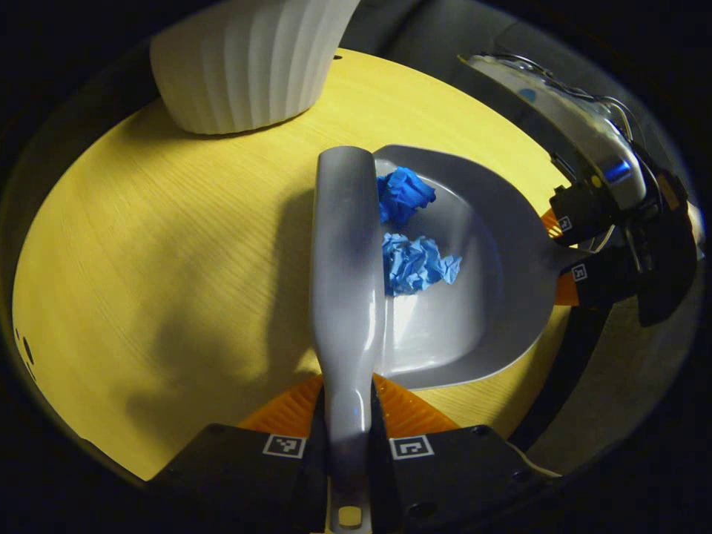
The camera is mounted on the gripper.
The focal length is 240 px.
The distance from the camera to pixel (264,412) is 7.8 cm.
The depth offset of pixel (488,142) relative to pixel (262,422) is 28.5 cm.
The photo places pixel (432,102) at a depth of 36.7 cm.
Given pixel (477,135) and pixel (348,442), the farther one from the lens is pixel (477,135).
The scene depth at pixel (543,196) is 34.5 cm.
Straight-line distance, pixel (477,135) to pixel (432,102): 12.5 cm.
